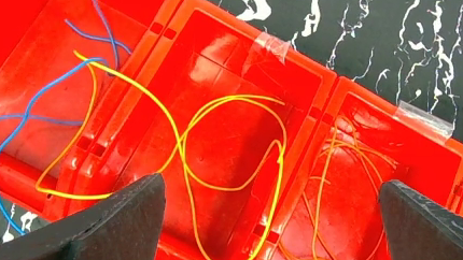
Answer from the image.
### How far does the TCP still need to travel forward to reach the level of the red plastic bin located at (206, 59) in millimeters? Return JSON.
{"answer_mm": 196}

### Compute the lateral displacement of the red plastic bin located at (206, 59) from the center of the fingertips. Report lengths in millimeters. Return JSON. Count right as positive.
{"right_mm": -62}

